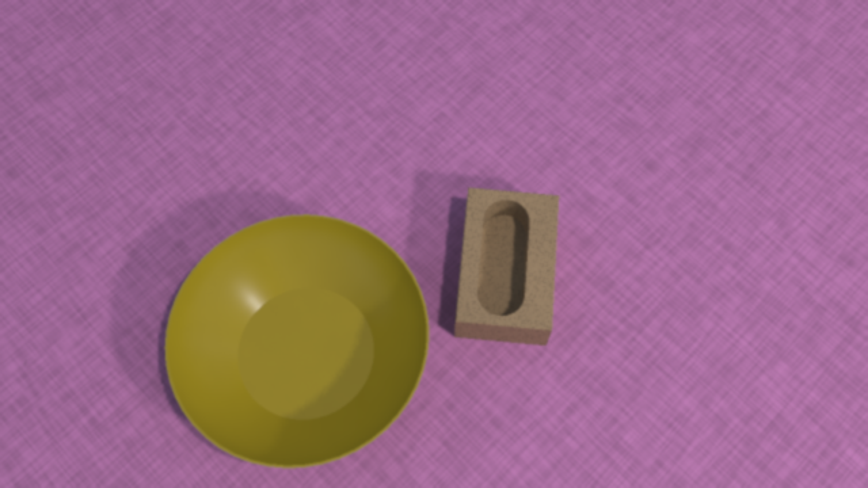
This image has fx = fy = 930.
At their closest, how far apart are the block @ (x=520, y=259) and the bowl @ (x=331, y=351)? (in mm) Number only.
16
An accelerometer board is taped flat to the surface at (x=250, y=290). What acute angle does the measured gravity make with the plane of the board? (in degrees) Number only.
48
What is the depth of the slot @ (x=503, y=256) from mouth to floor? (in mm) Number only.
20
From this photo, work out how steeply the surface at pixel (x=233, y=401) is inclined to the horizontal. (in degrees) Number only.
42
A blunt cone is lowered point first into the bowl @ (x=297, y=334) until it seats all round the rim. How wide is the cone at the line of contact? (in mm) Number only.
130
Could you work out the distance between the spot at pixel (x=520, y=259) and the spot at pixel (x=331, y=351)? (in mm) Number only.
115
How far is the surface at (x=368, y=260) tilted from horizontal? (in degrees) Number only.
48
